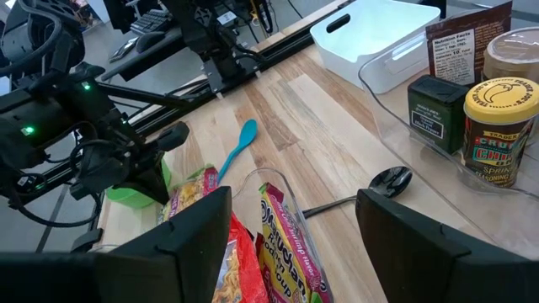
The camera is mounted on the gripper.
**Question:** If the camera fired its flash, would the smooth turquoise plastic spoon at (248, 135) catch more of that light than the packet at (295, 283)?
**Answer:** No

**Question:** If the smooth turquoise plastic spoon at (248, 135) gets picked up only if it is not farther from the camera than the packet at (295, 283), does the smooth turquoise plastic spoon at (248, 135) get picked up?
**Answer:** No

